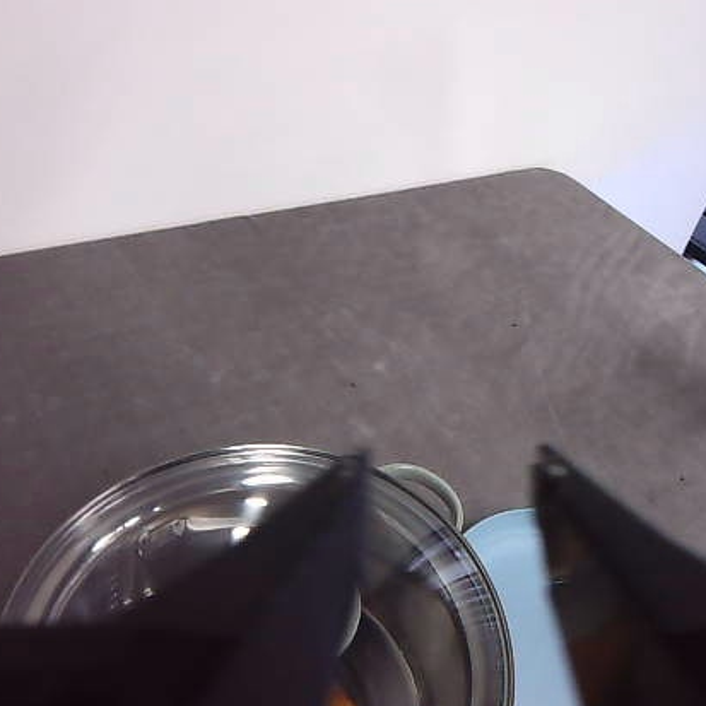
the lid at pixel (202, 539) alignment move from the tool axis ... 13.7 centimeters to the left, then 19.4 centimeters down
